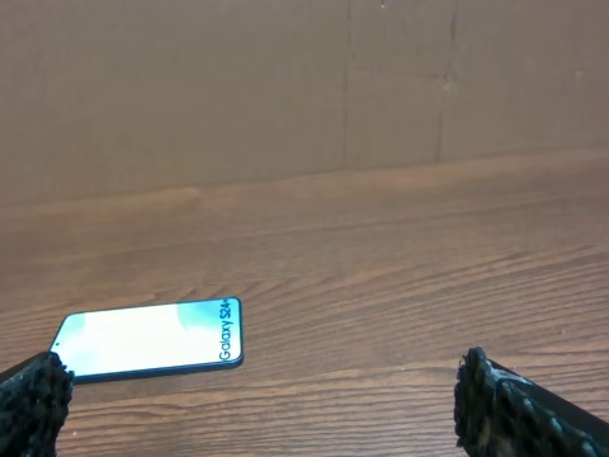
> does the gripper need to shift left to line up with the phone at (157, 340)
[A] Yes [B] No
A
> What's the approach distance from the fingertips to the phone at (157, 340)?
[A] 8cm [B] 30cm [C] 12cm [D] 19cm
D
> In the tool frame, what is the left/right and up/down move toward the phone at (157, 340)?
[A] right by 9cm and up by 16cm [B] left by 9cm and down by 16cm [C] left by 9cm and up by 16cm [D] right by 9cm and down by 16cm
B
